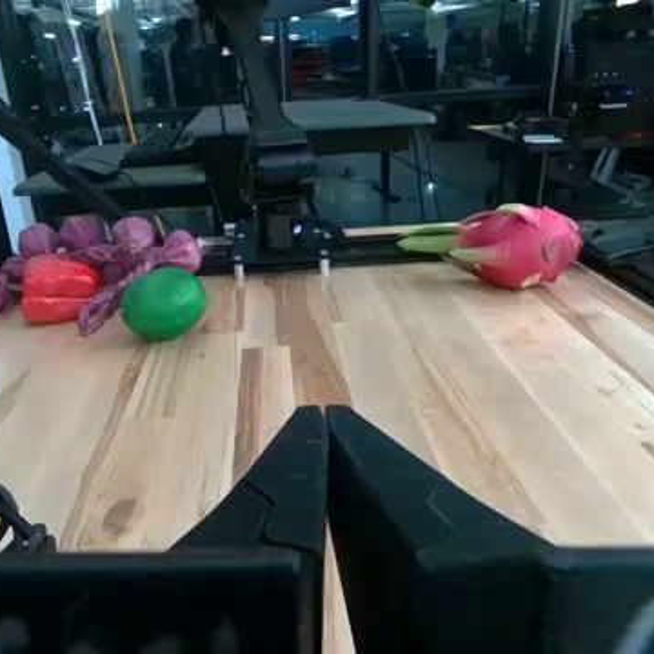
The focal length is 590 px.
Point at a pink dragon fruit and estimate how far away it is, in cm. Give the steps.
Position in the image: (515, 244)
Edges: (400, 246), (582, 246)
Span in the image = 582 - 400 = 182 px
Actual span ~ 20.1 cm
Distance = focal length * actual span / span in the image = 590 * 20.1 / 182 = 65.2 cm
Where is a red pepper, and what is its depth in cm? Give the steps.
Position in the image: (59, 282)
Edges: (22, 288), (100, 288)
Span in the image = 100 - 22 = 78 px
Actual span ~ 7.8 cm
Distance = focal length * actual span / span in the image = 590 * 7.8 / 78 = 59.0 cm
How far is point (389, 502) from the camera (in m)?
0.07
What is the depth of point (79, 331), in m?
0.60
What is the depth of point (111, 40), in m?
3.53
